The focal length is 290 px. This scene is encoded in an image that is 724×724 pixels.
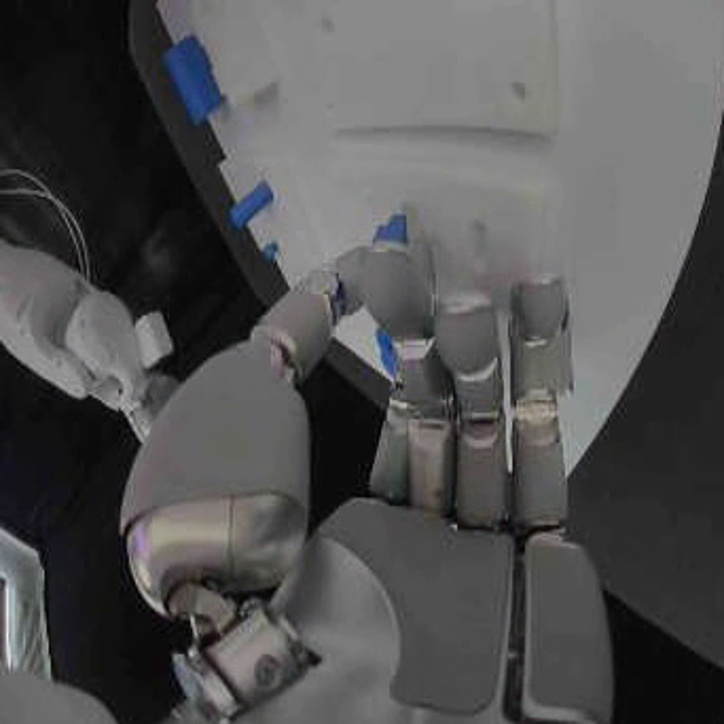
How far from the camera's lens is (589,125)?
0.060 metres

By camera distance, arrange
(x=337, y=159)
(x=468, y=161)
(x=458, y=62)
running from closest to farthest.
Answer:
(x=458, y=62), (x=468, y=161), (x=337, y=159)

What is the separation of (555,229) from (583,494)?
198 millimetres

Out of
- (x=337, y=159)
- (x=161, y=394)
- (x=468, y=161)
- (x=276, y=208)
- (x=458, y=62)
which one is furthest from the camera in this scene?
(x=161, y=394)

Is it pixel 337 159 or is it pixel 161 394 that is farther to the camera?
pixel 161 394

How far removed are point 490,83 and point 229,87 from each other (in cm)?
18.4

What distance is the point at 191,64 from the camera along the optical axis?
0.156 meters

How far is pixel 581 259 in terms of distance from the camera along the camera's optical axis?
0.294ft

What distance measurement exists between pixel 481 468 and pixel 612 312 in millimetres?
76

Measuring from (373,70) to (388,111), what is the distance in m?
0.015

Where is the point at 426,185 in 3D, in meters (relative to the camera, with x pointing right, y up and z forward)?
(0.028, 0.060, 0.112)

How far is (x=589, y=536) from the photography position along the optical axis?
22.2cm

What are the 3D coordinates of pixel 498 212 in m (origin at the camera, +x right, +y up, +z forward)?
(0.052, 0.044, 0.096)

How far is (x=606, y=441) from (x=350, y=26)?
223 mm

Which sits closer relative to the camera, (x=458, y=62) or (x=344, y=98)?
(x=458, y=62)

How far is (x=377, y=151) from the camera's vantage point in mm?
128

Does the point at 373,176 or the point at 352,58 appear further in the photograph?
the point at 373,176

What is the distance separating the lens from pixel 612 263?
3.16 inches

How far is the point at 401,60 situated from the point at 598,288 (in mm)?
103

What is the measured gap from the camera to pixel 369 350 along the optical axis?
31.8cm

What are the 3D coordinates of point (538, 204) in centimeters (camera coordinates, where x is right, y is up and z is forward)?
(6.1, 4.3, 8.3)

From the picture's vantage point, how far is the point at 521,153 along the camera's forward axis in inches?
3.23

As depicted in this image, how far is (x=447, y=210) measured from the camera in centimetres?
11.3
